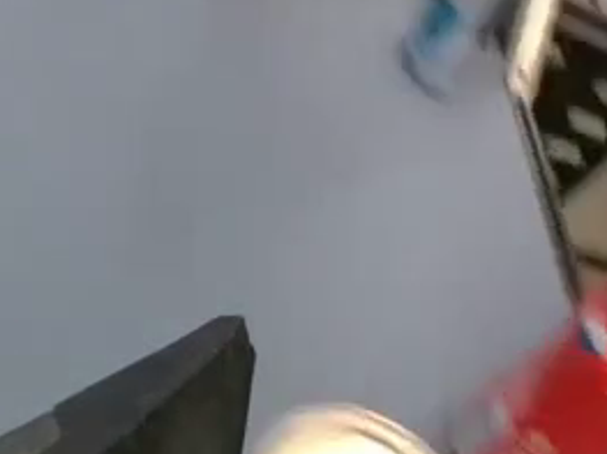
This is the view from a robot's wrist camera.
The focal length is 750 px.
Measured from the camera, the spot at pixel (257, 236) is 0.41 metres away.
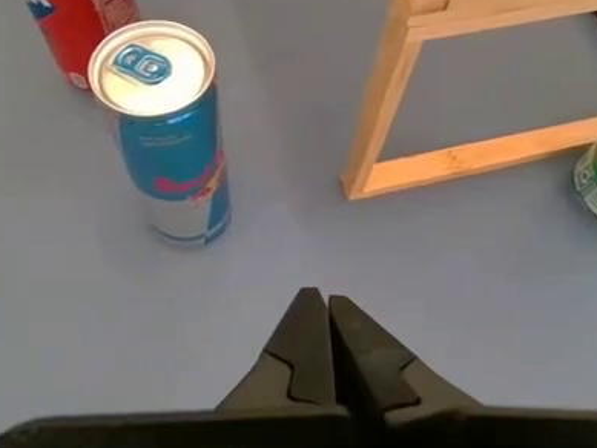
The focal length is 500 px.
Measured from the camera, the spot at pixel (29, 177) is 0.32 metres away.
